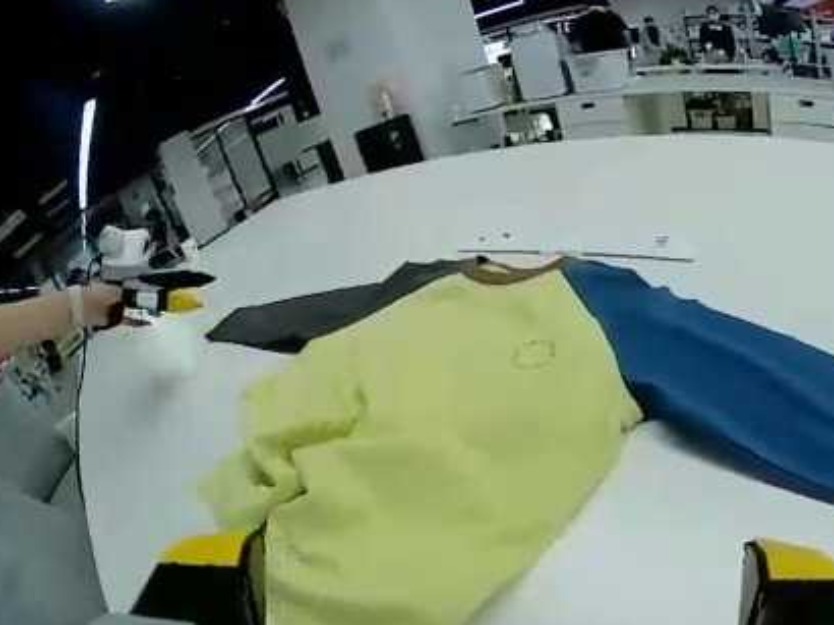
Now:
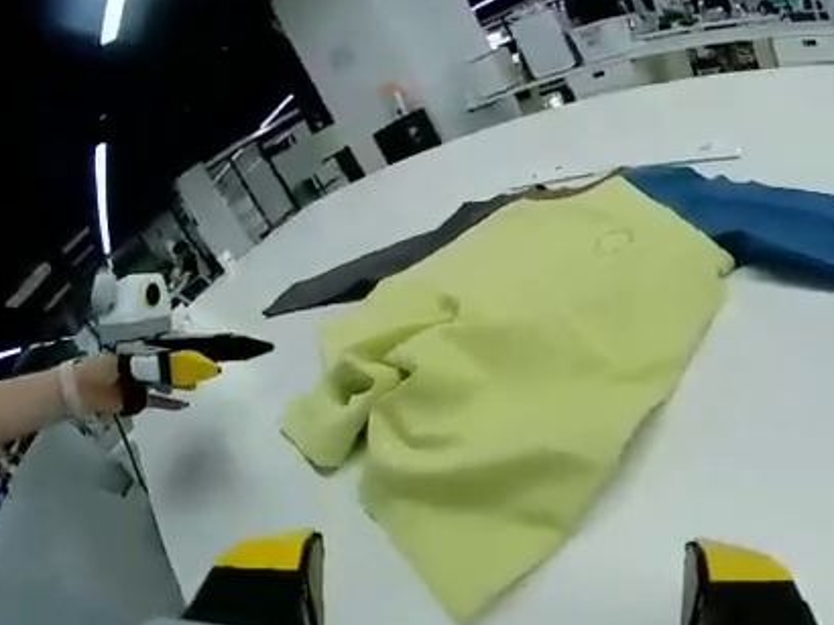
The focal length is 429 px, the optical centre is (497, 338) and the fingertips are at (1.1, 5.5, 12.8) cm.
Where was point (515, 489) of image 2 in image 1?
out of view
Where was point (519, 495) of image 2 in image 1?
out of view
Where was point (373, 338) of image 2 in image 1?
[282, 432]
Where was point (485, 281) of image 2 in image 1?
[404, 372]
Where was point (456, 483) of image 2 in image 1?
[329, 608]
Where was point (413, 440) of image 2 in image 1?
[300, 555]
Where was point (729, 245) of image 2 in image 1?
[639, 394]
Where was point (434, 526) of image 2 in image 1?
out of view
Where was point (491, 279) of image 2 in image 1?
[410, 371]
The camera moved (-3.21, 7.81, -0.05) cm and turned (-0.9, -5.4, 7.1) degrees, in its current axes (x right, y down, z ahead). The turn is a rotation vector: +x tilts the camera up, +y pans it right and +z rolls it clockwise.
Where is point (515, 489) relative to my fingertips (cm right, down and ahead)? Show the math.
In image 1: out of view, so can't triangulate
Estimated depth ≈ 17.6 cm
Right of the camera ≈ 0.8 cm
Down from the camera ≈ 6.5 cm
Offset = (right, down, depth) - fingertips = (0.8, 6.5, 17.6) - (1.1, 5.5, 12.8) = (-0.3, 1.0, 4.8) cm
Between the fingers? no
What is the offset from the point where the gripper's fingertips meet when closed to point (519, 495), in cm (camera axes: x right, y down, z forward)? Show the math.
In image 1: out of view, so can't triangulate
Estimated depth ≈ 17.4 cm
Right of the camera ≈ 1.0 cm
Down from the camera ≈ 6.7 cm
Offset = (right, down, depth) - fingertips = (1.0, 6.7, 17.4) - (1.1, 5.5, 12.8) = (-0.1, 1.2, 4.6) cm
Between the fingers? no
